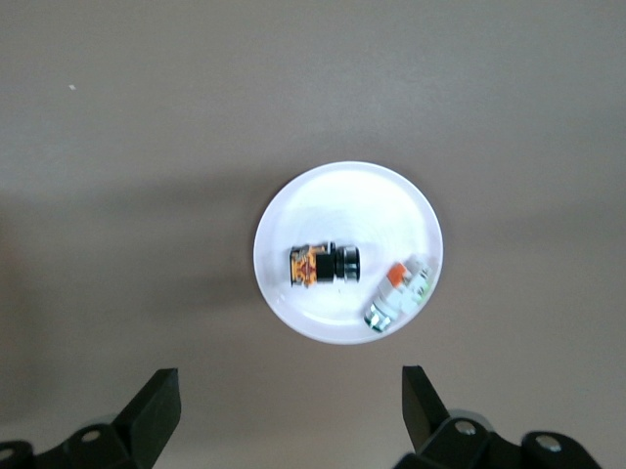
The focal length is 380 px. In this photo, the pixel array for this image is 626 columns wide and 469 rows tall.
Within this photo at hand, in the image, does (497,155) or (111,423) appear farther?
(497,155)

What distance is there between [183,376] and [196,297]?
9.6cm

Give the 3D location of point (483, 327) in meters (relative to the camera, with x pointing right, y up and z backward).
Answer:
(0.185, -0.101, -0.414)

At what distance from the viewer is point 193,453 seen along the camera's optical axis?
1.438 ft

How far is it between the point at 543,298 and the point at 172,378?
0.402 meters

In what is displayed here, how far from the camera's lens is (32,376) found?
0.407 m

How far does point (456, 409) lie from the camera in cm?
43.8

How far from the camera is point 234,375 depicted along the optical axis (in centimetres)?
41.6

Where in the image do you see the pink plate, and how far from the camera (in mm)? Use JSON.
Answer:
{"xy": [323, 191], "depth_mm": 368}

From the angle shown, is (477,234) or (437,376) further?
(437,376)

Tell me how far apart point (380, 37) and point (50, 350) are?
0.460 metres

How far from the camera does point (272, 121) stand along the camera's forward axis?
1.160 feet

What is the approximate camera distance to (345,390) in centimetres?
42.6

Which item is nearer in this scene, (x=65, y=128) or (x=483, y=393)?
(x=65, y=128)

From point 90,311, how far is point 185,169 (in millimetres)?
182

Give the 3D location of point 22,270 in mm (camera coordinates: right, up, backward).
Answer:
(-295, -34, -378)

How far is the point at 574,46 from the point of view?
347 millimetres

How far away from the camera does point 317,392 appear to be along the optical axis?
0.425 meters
